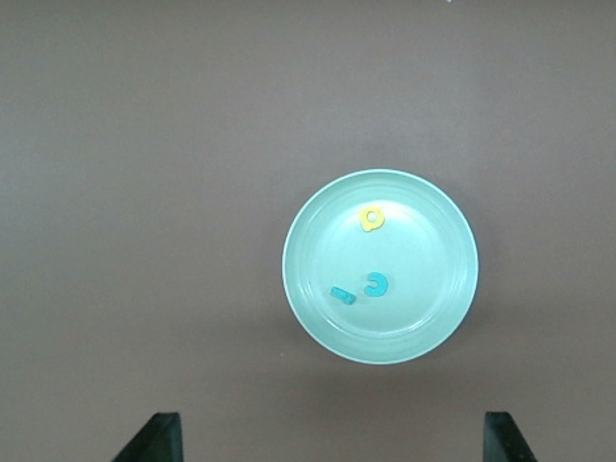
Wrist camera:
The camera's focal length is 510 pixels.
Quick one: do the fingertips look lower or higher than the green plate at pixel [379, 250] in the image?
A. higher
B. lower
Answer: B
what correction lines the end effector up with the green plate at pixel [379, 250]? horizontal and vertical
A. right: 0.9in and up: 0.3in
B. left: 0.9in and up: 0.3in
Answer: A
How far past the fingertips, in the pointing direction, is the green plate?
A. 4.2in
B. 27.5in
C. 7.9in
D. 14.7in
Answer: D
